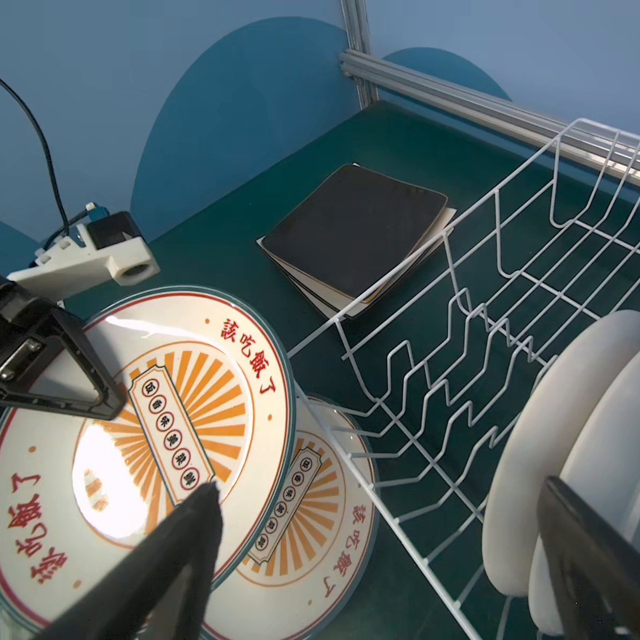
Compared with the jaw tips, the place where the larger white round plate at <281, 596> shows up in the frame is lower.
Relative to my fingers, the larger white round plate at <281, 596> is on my left.
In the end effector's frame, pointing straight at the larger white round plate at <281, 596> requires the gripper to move down.
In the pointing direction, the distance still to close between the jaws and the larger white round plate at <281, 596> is 0.095 meters.
